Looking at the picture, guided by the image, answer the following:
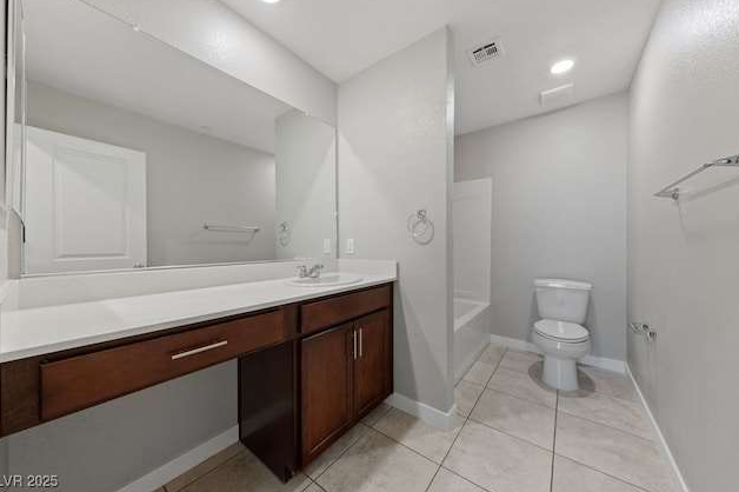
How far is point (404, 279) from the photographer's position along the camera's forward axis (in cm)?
174

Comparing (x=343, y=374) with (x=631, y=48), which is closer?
(x=343, y=374)

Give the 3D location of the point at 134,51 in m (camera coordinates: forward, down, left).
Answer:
(1.16, -0.87, 1.05)

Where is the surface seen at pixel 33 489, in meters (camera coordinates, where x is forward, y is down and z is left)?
(0.91, 0.85, 1.17)

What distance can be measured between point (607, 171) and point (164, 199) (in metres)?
3.20

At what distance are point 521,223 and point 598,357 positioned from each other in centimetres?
134

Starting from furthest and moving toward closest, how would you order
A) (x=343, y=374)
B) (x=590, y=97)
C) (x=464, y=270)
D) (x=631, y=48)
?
(x=464, y=270)
(x=590, y=97)
(x=631, y=48)
(x=343, y=374)

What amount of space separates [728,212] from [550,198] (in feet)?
5.80

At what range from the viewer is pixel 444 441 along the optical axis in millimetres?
1475

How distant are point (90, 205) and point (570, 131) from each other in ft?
11.0

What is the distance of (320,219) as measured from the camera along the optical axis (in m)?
2.00

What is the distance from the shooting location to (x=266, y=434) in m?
1.29

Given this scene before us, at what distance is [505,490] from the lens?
118 cm

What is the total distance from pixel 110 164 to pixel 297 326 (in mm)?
1046

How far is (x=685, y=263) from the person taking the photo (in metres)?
1.14

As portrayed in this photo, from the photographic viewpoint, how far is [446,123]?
5.05 feet

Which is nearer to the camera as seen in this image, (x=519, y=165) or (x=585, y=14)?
(x=585, y=14)

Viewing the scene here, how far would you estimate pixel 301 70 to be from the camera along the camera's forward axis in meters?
1.79

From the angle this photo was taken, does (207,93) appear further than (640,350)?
No

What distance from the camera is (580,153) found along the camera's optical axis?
2346 mm

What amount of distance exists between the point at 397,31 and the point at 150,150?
4.93 feet

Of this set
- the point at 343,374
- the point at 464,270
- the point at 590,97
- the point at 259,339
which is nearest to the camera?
the point at 259,339

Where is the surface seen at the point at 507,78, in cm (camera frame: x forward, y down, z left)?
(199, -128, -105)
